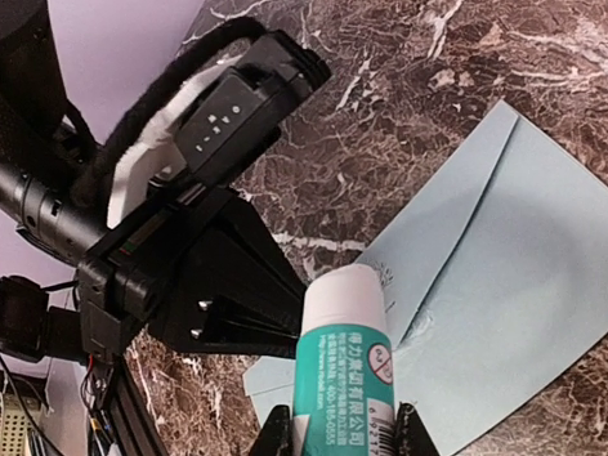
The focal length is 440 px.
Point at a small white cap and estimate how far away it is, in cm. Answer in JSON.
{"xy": [345, 298], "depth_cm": 10.3}
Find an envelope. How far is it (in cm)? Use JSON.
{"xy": [514, 262], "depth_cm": 17.1}
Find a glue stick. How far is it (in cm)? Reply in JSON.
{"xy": [343, 401], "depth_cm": 8.2}
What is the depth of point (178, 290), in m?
0.168
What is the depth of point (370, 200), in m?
0.239
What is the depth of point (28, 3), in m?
0.122
